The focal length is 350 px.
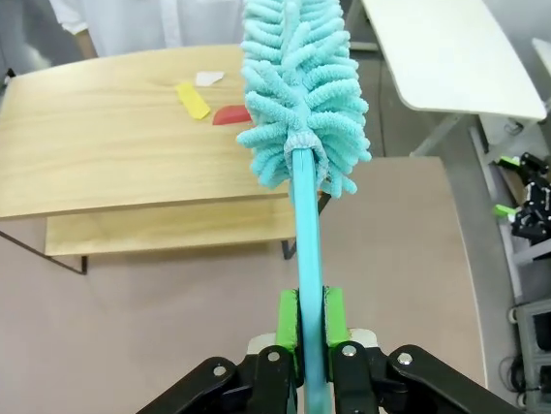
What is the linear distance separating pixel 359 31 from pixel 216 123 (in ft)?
6.949

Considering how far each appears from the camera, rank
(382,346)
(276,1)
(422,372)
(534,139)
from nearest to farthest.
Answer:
(422,372) < (276,1) < (382,346) < (534,139)

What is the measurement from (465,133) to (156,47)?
6.390 feet

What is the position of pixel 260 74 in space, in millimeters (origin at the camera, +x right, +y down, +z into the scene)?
(-6, -56, 141)

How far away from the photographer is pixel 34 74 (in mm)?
354

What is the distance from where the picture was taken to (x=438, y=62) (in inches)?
35.46

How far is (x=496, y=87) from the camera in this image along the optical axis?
2.965ft

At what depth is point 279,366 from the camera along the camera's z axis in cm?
9.7

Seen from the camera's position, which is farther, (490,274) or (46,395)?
(490,274)

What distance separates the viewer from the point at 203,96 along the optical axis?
360 millimetres

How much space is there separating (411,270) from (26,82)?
2.413 feet

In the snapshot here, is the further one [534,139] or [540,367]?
[534,139]

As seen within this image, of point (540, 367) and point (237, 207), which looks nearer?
point (237, 207)

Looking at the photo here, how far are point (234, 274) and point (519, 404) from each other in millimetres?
1841

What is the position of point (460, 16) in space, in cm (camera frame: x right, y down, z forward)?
(65.6, -68.3, 100.7)

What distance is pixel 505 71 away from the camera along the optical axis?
945mm

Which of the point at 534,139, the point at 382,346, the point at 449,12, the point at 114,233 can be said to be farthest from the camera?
the point at 534,139

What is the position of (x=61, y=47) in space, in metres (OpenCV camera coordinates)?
(-1.374, -1.010, 1.792)

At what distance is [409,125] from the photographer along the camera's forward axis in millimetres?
1852

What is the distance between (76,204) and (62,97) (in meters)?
0.142

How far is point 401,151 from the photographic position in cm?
178.0

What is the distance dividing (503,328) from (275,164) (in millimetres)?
1949

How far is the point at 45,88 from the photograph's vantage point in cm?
34.9
